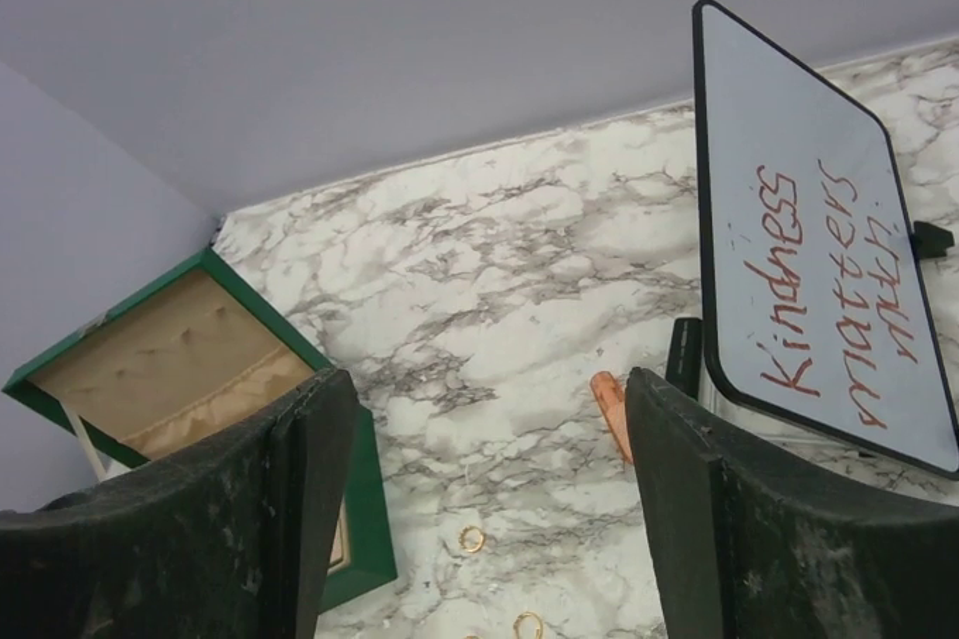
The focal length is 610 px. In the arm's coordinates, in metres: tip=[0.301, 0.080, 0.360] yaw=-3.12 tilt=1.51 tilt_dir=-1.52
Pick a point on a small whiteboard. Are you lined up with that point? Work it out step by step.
Small whiteboard: at (824, 357)
Spot straight below the gripper: (730, 612)
Gap right in the image ≈ 0.092 m
Gap up in the image ≈ 0.100 m
Image right, in the arm's axes = (cos(yaw), sin(yaw)) = (cos(-3.12), sin(-3.12)) = (-1.000, -0.022)
Image up, in the arm's axes = (-sin(yaw), cos(yaw)) = (0.022, -1.000)
Move = gap right × image right + gap up × image up = 0.092 × (-1.000, -0.022) + 0.100 × (0.022, -1.000) = (-0.090, -0.102) m
Target = tip + move = (0.301, 0.080) + (-0.090, -0.102) = (0.211, -0.022) m
Distance to move = √((-0.090)² + (-0.102)²) = 0.136 m
Lined up (within 0.02 m)? 0.136 ≥ 0.02, so no
